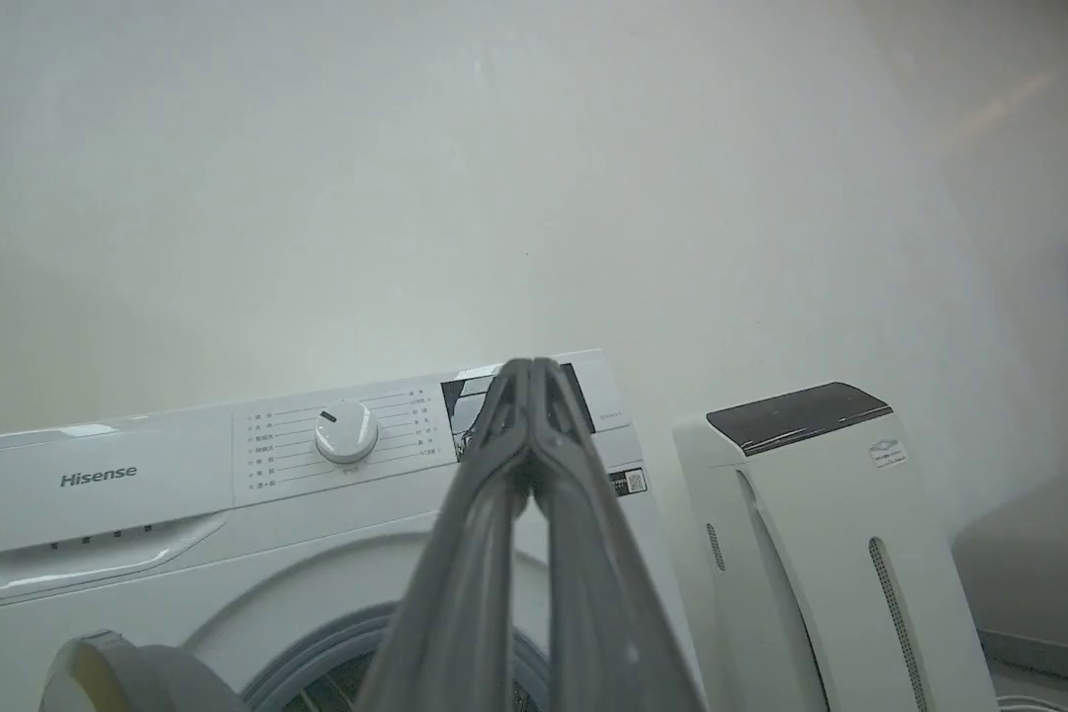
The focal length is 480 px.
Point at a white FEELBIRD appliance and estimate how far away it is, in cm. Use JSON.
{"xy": [821, 533], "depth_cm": 74.0}
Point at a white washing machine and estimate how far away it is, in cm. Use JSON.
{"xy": [109, 513], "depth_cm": 37.7}
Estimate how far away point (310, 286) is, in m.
0.998
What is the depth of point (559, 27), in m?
1.285
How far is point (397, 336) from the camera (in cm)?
101.6
